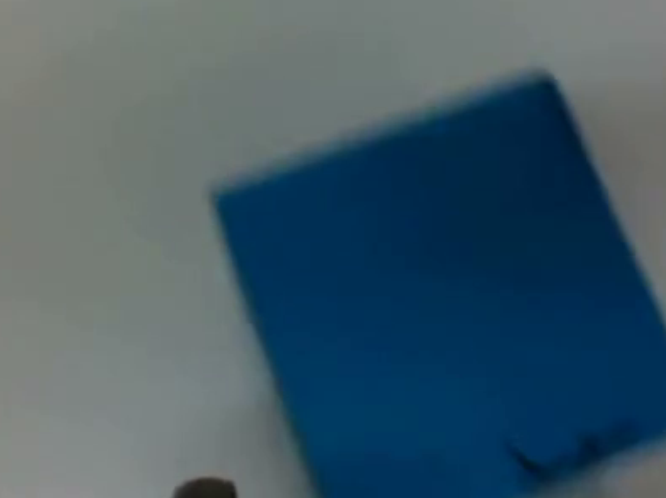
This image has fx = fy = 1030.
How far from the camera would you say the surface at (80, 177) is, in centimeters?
18.1 centimeters or so.
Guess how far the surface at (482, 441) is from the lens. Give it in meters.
I'd estimate 0.124 meters.
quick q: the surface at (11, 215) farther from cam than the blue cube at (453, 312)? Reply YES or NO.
YES.
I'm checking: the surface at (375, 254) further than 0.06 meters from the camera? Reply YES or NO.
YES.
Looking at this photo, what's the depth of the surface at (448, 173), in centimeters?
It's about 13.1 centimeters away.
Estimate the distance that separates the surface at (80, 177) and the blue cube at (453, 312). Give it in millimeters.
My estimate is 83 millimeters.
